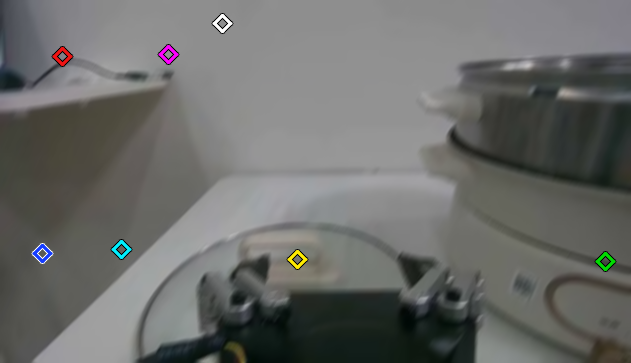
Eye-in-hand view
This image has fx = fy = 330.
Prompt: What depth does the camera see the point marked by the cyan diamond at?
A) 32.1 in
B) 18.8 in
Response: A) 32.1 in

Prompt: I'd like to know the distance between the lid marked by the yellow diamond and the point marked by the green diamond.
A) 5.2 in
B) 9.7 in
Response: B) 9.7 in

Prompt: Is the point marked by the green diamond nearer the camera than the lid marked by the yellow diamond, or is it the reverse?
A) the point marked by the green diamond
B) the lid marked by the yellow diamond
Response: A) the point marked by the green diamond

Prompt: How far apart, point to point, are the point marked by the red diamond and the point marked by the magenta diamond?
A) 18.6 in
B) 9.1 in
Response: B) 9.1 in

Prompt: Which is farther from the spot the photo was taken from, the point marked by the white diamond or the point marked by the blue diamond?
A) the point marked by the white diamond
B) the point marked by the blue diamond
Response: B) the point marked by the blue diamond

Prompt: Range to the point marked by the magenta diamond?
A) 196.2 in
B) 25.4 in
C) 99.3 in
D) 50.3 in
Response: B) 25.4 in

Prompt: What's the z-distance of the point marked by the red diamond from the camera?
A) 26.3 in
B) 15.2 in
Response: A) 26.3 in

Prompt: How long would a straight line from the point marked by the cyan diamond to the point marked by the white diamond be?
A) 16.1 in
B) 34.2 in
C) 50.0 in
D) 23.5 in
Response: D) 23.5 in

